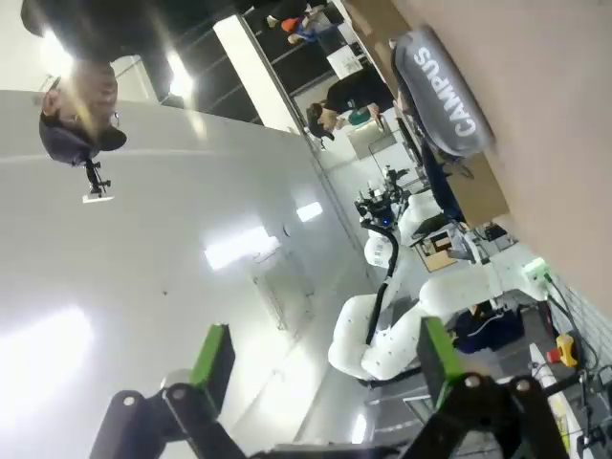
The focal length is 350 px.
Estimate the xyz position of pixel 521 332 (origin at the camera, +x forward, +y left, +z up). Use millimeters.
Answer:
(2344, -1750, -788)

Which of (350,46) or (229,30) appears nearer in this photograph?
(350,46)

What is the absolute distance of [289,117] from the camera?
5.51 metres

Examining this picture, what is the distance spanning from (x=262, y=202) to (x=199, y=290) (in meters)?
1.61

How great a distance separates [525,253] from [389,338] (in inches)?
17.55

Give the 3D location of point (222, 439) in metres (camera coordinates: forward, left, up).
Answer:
(0.087, 0.024, -0.060)

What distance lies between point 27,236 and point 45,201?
0.25 metres

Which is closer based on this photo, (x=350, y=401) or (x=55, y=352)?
(x=55, y=352)

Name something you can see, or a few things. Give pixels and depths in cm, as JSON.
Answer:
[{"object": "grey pouch", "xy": [445, 90], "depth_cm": 45.5}]

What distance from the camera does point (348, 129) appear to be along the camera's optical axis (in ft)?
18.42

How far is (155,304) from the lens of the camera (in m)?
1.97

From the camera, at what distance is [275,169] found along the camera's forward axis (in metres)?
4.46

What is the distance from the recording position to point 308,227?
4.58 metres

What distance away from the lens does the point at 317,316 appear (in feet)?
12.35

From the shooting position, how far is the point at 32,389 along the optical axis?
1080 mm

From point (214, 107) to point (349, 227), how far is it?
3.16 m

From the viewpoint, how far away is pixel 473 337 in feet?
7.96

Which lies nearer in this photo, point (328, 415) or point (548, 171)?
point (548, 171)
